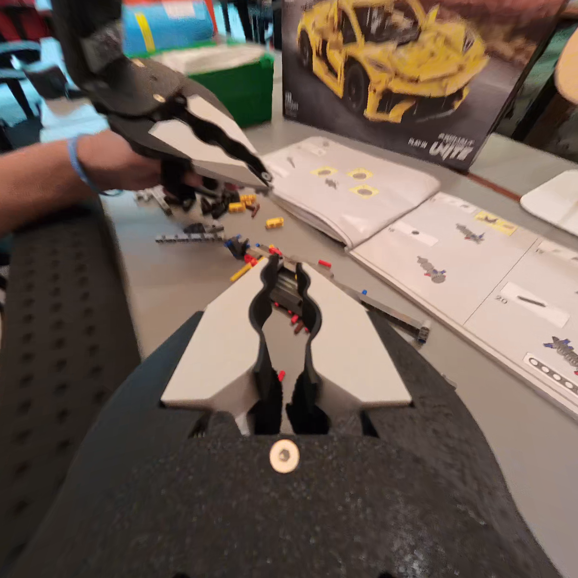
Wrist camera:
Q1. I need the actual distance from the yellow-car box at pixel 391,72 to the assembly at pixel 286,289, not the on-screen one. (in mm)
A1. 383

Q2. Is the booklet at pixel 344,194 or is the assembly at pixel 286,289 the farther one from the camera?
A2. booklet

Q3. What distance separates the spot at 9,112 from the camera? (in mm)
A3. 1200

